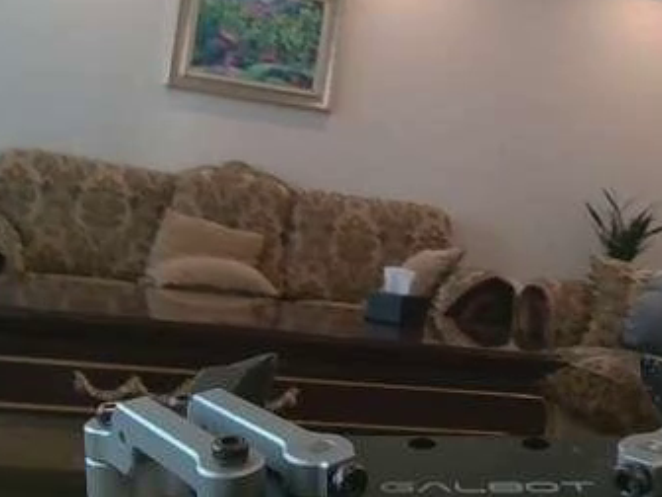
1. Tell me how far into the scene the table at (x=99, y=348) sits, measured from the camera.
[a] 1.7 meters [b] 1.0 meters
a
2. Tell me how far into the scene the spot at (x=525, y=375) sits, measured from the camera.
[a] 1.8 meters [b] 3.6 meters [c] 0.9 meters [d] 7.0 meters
a
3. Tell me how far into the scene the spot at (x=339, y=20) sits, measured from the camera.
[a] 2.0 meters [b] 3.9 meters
b
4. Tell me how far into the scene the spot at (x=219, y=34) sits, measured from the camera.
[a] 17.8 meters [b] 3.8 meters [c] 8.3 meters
b
